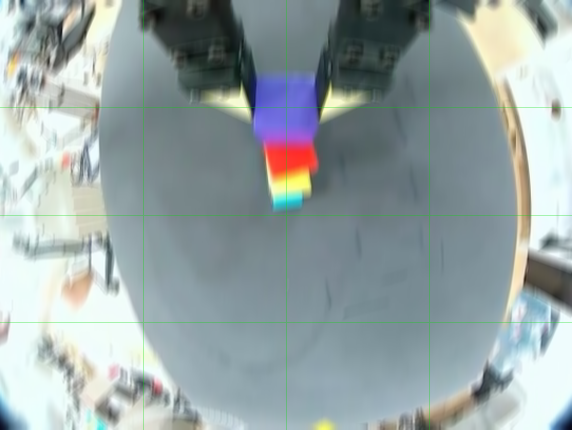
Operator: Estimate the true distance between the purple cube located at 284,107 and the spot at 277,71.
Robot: roughly 19.5 cm
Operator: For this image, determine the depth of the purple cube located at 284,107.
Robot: roughly 8.7 cm
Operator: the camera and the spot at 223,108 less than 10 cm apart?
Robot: no
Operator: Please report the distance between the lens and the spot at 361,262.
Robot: roughly 25.4 cm
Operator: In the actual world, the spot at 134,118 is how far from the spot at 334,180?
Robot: roughly 30.7 cm
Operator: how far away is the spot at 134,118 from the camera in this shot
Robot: roughly 26.0 cm
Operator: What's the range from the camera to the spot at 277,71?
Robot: roughly 23.2 cm
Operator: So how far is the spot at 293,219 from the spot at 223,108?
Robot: roughly 16.2 cm
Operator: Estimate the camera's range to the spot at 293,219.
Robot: roughly 25.5 cm
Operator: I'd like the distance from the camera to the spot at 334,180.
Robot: roughly 24.5 cm
